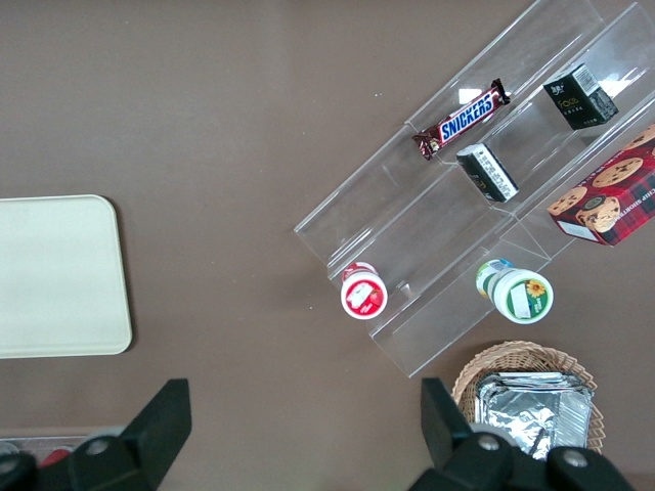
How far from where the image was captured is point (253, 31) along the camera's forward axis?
0.58 m

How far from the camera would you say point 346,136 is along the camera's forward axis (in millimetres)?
604

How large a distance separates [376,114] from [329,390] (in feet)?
1.46

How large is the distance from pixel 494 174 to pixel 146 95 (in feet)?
1.63

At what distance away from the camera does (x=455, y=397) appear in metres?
0.63

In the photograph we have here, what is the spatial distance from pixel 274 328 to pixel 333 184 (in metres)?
0.25

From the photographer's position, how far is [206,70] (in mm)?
590

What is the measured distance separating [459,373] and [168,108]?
614 mm

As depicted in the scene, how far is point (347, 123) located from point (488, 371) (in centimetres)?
44.4

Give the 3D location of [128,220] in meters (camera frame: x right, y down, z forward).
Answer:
(-0.318, -0.034, 0.631)

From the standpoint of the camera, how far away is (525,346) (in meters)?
0.62

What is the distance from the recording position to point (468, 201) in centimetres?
61.9

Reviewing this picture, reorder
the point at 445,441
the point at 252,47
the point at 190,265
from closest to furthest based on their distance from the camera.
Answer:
1. the point at 445,441
2. the point at 252,47
3. the point at 190,265

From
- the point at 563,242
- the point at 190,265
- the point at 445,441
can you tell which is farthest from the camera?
the point at 190,265

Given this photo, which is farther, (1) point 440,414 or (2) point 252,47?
(2) point 252,47

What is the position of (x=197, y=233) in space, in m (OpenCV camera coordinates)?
(-0.213, -0.014, 0.633)

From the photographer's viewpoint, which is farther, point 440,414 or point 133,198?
point 133,198

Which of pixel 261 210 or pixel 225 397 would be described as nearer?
pixel 261 210

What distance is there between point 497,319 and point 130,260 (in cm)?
59.2

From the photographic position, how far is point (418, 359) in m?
0.56

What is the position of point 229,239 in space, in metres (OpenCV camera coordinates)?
(-0.162, -0.004, 0.633)

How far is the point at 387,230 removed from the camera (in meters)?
0.62

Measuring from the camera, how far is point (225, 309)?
2.136 feet
